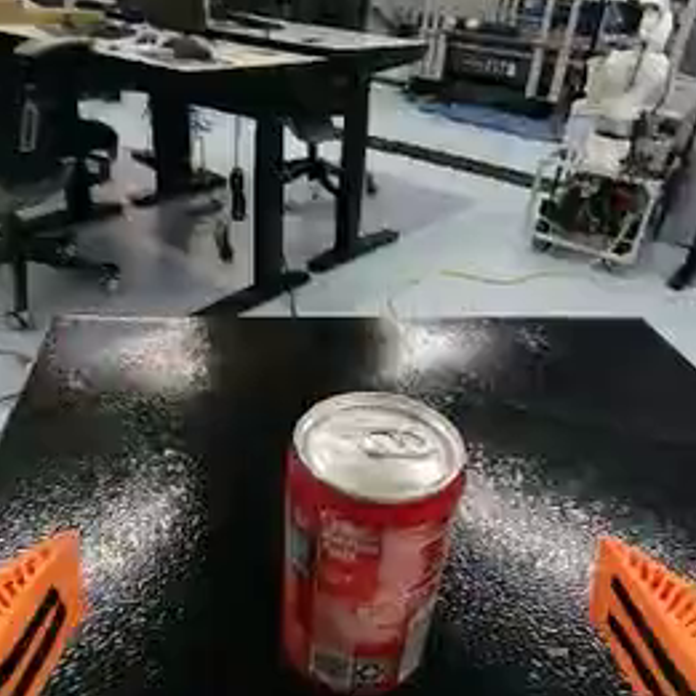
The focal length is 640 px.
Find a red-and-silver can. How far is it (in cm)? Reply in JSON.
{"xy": [374, 457], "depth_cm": 20.0}
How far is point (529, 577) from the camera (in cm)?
29.5
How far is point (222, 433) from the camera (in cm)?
36.4
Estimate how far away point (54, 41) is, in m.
1.65
